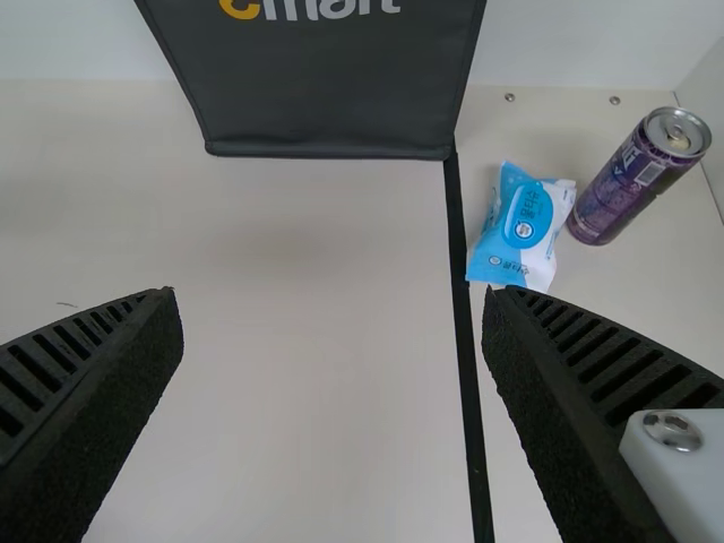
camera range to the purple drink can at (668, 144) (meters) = 0.362
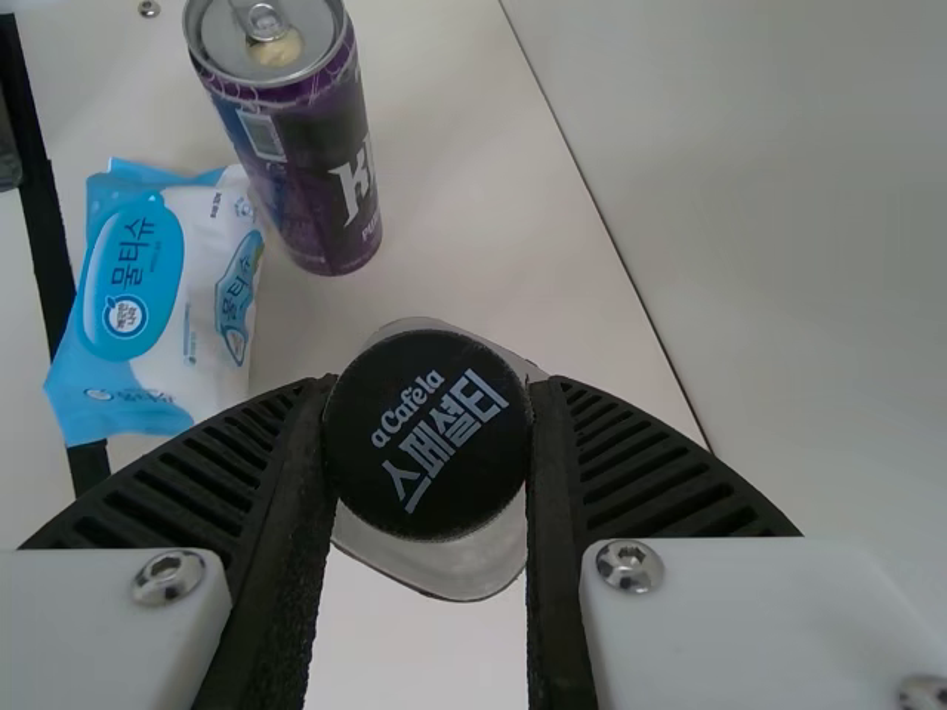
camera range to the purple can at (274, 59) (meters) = 0.194
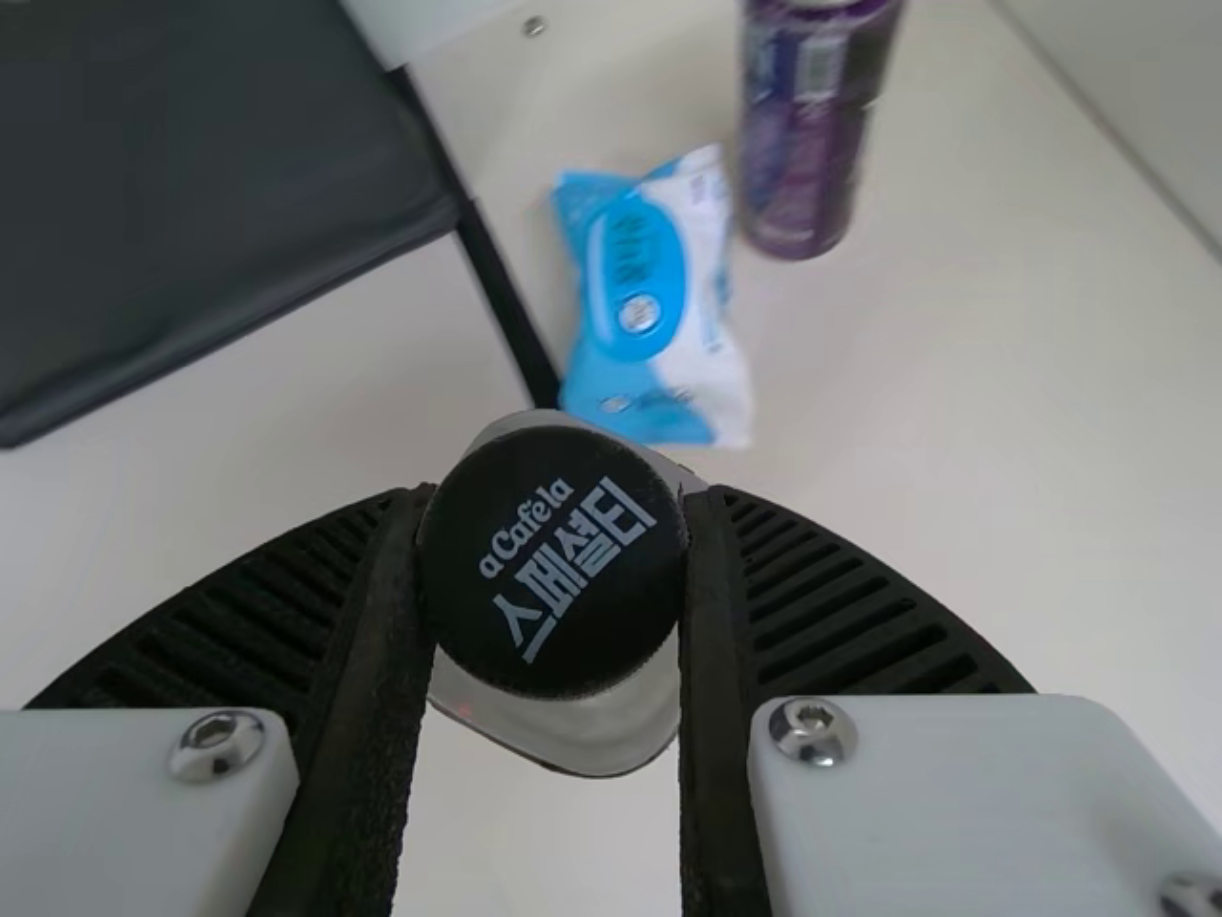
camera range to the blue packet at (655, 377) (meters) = 0.322
